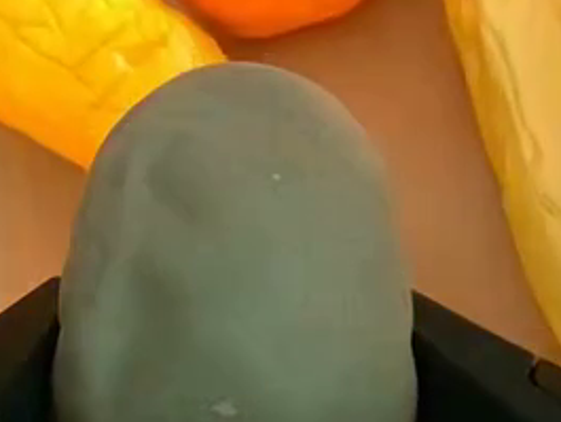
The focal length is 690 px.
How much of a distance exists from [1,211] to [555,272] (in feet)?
0.470

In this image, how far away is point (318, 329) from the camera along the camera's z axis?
75mm

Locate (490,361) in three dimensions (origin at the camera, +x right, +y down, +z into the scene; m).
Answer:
(0.022, 0.016, 0.080)

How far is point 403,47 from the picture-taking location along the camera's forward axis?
0.176m

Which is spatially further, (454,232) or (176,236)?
(454,232)

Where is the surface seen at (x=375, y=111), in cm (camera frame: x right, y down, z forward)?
(2.2, -2.4, 17.5)

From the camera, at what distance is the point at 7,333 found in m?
0.077

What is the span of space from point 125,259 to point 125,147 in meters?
0.015

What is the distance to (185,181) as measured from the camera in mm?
77

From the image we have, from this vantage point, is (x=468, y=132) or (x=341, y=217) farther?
(x=468, y=132)

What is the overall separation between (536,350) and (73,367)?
0.355 feet

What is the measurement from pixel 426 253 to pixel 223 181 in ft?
0.320

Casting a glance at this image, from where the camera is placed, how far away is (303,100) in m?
0.087

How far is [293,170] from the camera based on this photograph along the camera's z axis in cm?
8.0

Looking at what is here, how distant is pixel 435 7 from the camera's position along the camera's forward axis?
6.92 inches

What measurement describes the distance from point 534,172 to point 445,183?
0.033 m

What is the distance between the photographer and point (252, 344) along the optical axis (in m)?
0.073

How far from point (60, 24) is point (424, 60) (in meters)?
0.087

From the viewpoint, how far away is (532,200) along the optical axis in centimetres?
13.6

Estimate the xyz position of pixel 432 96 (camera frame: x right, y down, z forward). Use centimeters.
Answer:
(3.5, -2.7, 17.3)

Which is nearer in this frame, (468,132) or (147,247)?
(147,247)
